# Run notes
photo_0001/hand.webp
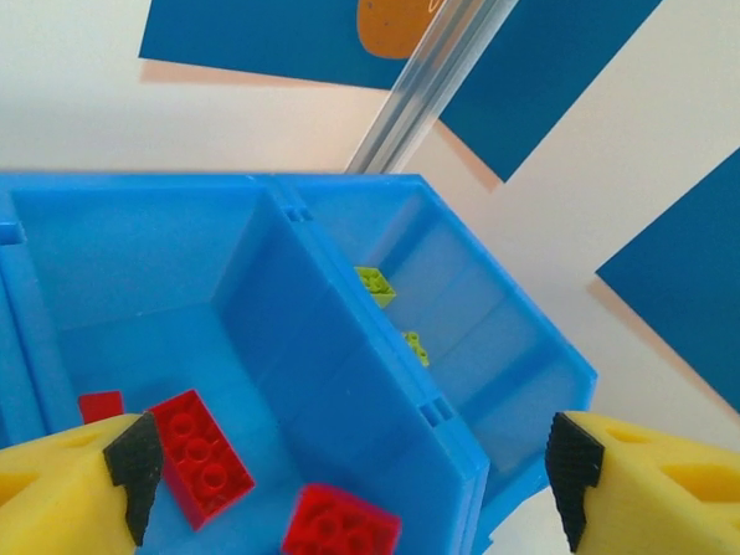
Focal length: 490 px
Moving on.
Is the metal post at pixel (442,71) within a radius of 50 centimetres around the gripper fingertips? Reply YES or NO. YES.
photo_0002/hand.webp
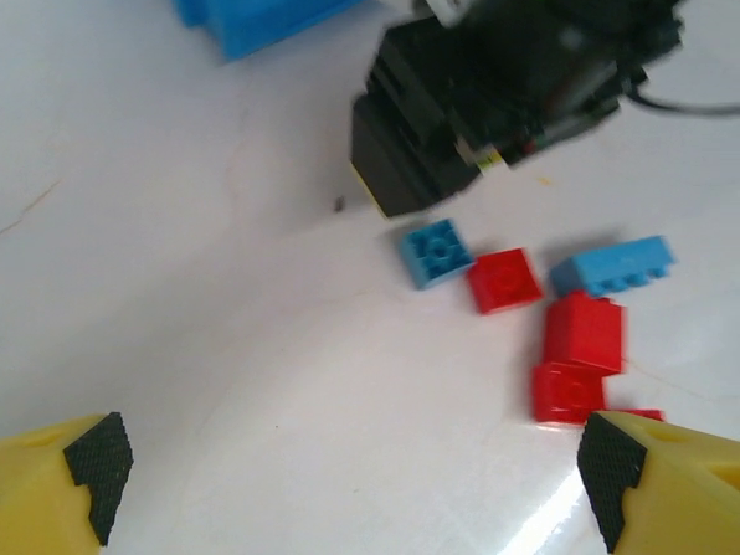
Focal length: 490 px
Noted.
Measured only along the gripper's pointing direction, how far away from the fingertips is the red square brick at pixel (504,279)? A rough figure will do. 18 centimetres.
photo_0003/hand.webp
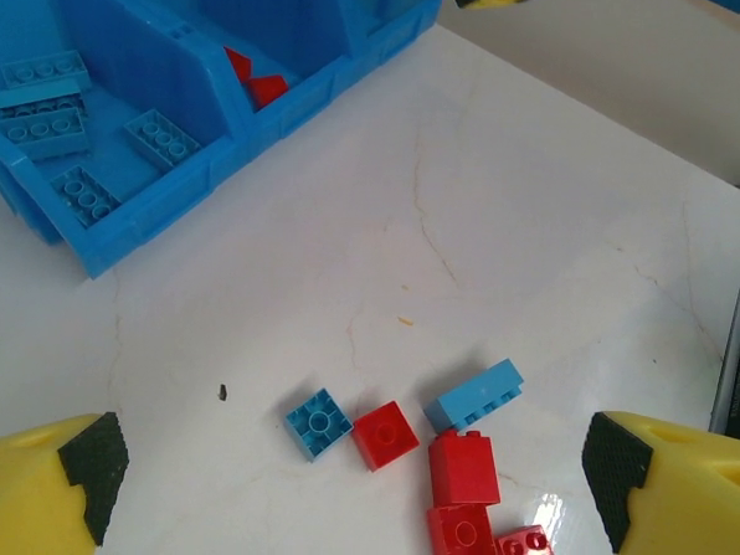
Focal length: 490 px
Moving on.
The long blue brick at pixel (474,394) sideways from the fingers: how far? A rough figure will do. Right: 8 centimetres.
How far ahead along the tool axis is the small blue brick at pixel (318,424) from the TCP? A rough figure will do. 17 centimetres.
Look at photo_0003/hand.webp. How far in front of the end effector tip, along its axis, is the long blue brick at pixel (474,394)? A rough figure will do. 18 centimetres.
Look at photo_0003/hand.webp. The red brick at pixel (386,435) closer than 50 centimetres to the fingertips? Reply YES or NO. YES.
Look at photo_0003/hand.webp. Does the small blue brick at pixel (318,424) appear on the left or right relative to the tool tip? Left.
